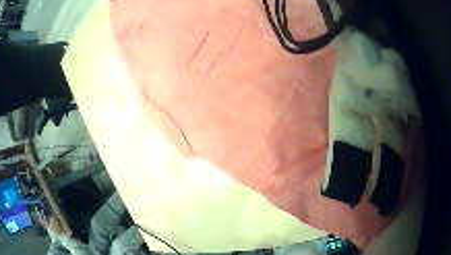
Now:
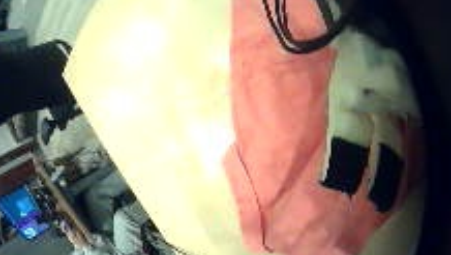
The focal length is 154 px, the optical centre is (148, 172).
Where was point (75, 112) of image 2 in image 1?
[70, 107]
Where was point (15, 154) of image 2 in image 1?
[10, 153]
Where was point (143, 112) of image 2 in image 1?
[116, 86]
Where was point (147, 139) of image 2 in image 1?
[118, 109]
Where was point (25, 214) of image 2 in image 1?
[10, 206]
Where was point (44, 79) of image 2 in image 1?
[47, 72]
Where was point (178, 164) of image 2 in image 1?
[141, 128]
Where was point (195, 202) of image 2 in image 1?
[156, 166]
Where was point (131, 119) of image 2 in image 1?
[107, 93]
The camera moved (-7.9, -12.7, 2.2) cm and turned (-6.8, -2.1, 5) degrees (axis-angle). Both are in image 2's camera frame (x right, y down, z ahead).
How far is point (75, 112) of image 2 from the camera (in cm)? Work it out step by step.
In image 1: (70, 107)
Lens distortion: too large to triangulate
Estimated depth ≈ 88.2 cm
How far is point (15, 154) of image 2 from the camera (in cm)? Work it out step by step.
In image 1: (10, 153)
Lens distortion: too large to triangulate
Estimated depth ≈ 341.8 cm
